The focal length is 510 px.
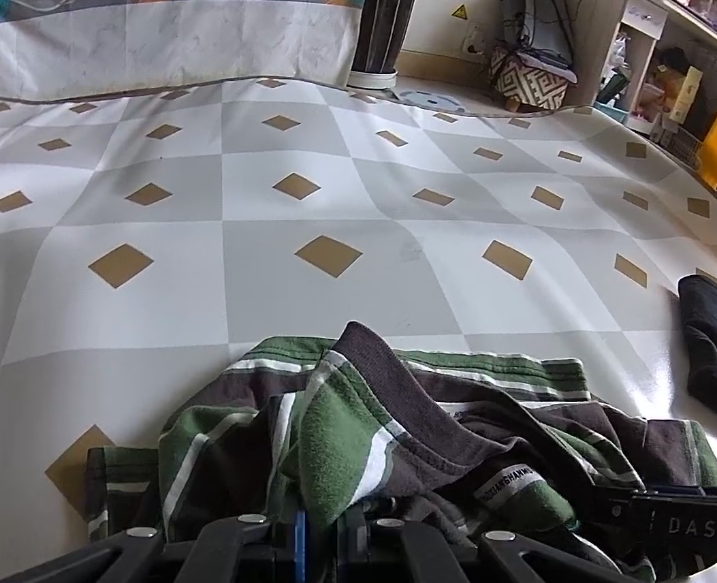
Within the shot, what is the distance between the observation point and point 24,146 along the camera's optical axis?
0.601m

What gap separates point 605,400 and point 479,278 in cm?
14.9

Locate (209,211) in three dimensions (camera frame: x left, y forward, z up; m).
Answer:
(0.154, 0.515, 0.087)

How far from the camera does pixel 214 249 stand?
1.324ft

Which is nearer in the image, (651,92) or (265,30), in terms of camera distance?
(265,30)

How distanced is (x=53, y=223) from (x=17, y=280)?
0.358ft

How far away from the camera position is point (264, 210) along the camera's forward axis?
526 mm

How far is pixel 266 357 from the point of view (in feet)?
1.025

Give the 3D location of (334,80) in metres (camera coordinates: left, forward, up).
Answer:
(0.071, 1.666, 0.742)

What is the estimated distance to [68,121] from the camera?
0.708 metres

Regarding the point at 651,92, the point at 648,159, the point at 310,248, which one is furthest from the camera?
the point at 651,92

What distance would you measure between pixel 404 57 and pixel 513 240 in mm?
1747

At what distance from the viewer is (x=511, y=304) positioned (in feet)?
1.365

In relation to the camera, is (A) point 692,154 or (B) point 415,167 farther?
(A) point 692,154

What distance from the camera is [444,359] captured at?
1.140ft

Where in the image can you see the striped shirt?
(386, 449)

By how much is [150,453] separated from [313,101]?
2.259 feet

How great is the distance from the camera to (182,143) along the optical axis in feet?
2.100

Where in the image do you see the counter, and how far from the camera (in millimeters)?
(195, 225), 444 millimeters
